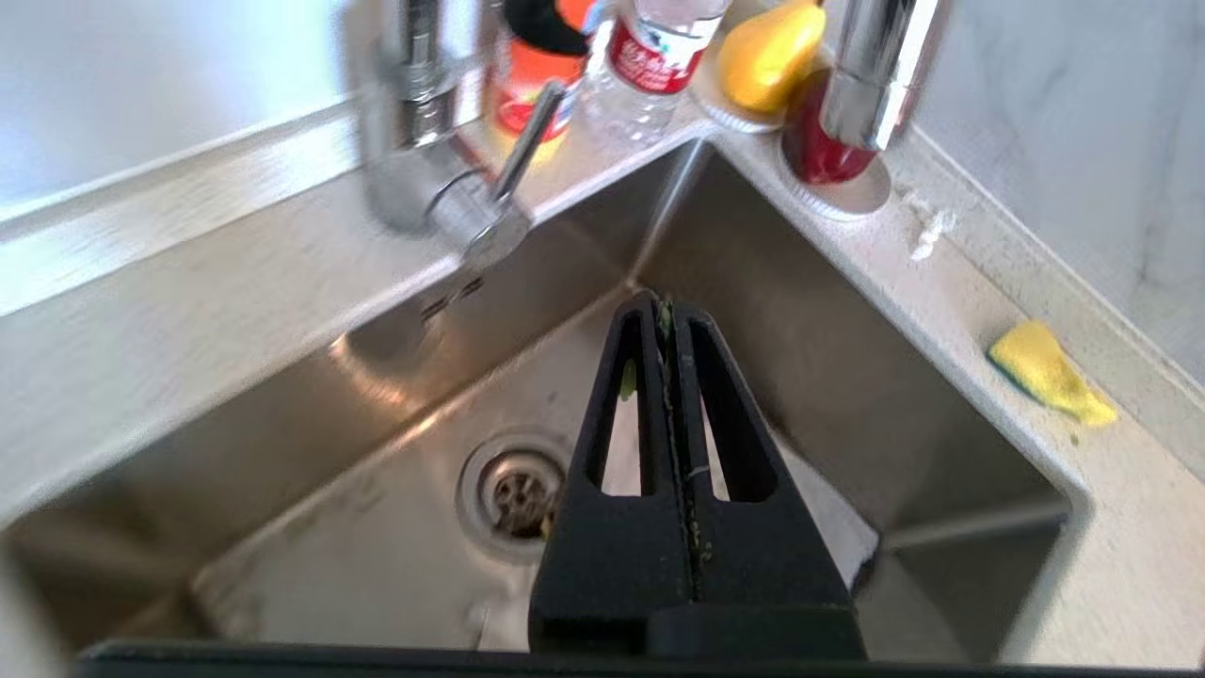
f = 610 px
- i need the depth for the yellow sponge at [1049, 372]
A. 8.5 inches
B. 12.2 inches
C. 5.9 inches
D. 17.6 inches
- D
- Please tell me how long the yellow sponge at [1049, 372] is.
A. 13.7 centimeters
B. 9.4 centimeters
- B
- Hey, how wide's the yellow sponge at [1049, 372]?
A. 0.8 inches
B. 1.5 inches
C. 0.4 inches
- B
